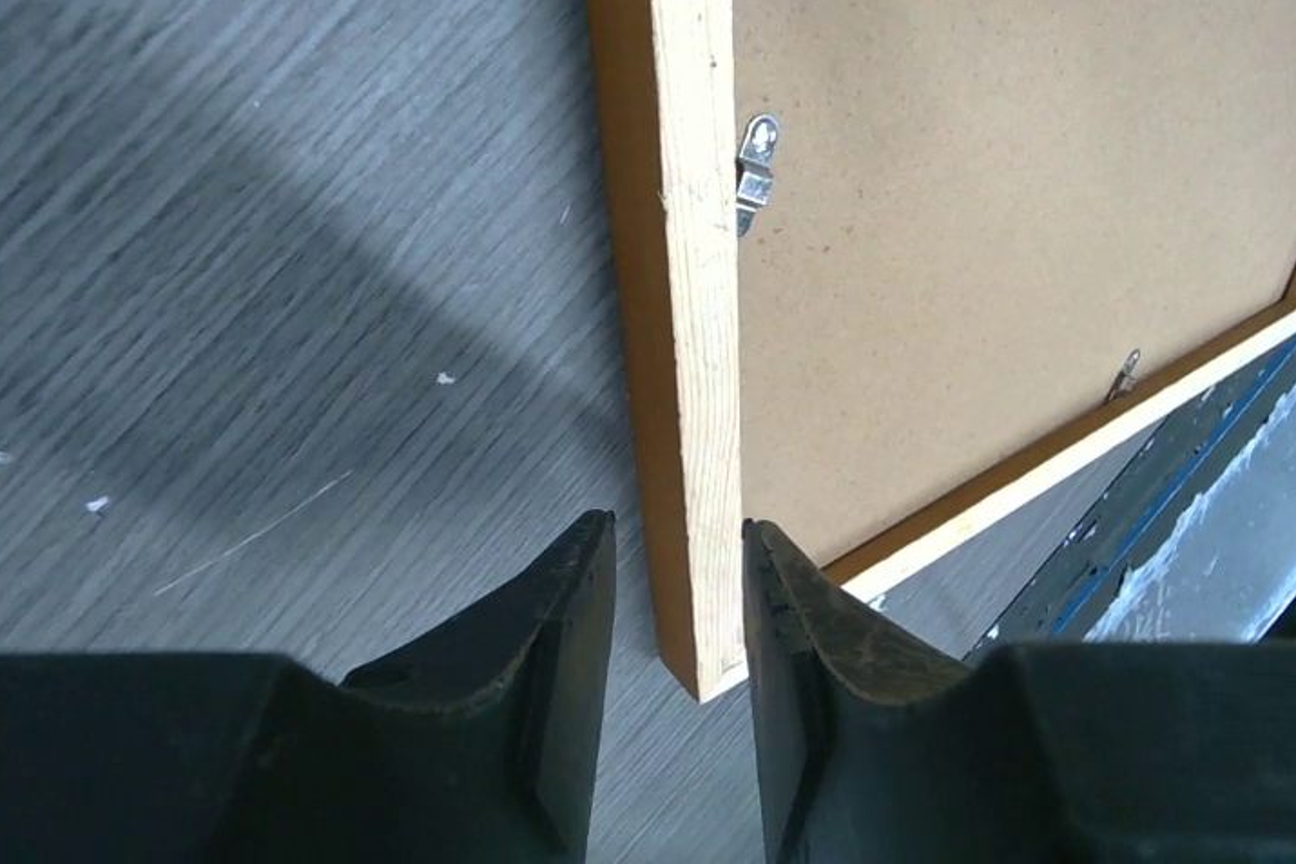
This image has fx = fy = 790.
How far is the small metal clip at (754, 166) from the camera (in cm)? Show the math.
Actual size ≈ 2.1 cm
Endpoints: (749, 226), (760, 114)
Apparent size = √((760 - 749)² + (226 - 114)²) = 113 px
Depth = focal length × actual size / apparent size = 790 × 2.1 / 113 = 14.7 cm
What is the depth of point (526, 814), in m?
0.066
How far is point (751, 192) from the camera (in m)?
0.152
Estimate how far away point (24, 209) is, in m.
0.097
